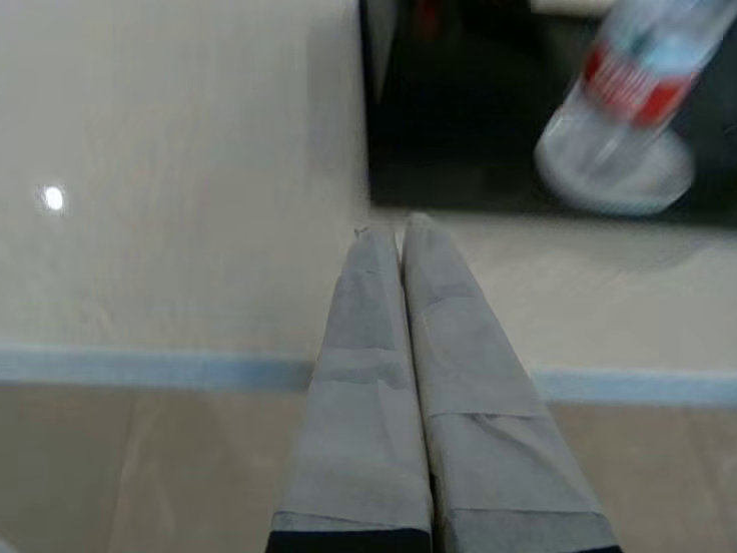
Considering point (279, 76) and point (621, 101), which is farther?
point (279, 76)

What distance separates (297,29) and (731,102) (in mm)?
318

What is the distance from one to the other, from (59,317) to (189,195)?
10.9cm

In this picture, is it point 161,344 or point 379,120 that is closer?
point 161,344

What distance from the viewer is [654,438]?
1349 millimetres

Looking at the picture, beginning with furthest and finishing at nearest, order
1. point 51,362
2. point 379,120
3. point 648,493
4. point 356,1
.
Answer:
point 648,493, point 356,1, point 379,120, point 51,362

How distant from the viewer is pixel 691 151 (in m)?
0.466

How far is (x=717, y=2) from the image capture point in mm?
345

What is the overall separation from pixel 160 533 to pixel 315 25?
907 mm

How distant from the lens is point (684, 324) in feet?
1.289

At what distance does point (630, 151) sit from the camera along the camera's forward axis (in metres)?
0.421

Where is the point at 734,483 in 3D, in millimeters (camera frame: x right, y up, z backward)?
(732, -413, -1315)

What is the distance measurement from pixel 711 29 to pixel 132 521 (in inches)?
42.79

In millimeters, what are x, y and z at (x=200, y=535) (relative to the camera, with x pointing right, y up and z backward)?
(-285, -442, -1096)

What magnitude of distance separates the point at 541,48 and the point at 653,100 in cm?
9.9

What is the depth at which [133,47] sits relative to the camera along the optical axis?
1.580ft

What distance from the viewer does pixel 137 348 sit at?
33.8 centimetres

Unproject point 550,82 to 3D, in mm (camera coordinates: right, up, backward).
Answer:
(113, 120, -406)

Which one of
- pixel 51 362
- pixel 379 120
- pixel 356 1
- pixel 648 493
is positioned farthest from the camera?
pixel 648 493

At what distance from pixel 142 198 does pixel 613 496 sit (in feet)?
3.820

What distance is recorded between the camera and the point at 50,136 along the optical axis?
41.9 centimetres

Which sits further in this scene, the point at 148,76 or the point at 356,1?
the point at 356,1

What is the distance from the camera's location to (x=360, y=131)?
0.456 metres
